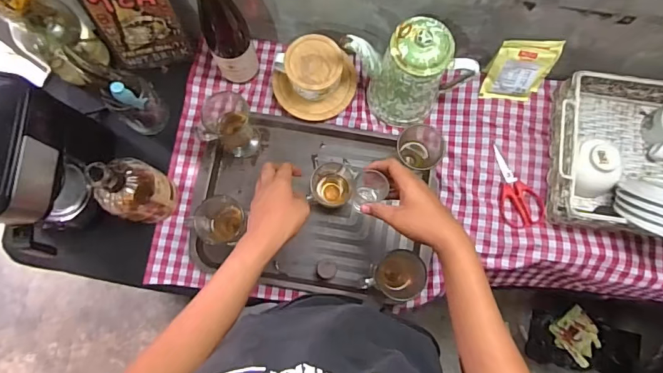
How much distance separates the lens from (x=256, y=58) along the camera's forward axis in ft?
2.708

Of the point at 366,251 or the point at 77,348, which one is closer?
the point at 366,251

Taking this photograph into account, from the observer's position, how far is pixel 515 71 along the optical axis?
74.9 cm

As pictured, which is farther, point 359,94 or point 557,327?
point 557,327

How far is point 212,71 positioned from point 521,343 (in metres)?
1.206

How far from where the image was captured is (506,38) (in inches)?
28.01

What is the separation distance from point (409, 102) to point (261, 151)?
0.935 feet

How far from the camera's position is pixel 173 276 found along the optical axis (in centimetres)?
76.5

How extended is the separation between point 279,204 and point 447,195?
0.369 metres

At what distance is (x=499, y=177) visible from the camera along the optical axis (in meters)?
0.776

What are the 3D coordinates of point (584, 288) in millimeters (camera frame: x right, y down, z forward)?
(471, 190, 809)

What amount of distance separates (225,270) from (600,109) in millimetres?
725

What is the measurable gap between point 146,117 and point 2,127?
242mm

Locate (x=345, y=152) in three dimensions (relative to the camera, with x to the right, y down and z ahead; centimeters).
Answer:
(2.6, -6.4, 81.2)

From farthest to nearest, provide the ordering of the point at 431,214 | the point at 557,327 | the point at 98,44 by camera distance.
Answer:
the point at 557,327, the point at 98,44, the point at 431,214

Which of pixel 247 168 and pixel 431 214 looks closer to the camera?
pixel 431 214

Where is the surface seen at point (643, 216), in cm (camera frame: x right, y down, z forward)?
(49.8, 4.7, 69.2)

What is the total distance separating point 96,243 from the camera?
0.755 meters

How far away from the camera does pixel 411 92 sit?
0.704 metres

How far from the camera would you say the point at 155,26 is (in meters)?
0.751

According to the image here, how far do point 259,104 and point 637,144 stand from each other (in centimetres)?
70.1

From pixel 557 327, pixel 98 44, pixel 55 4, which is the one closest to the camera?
pixel 55 4

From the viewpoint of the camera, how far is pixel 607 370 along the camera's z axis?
127.1 centimetres
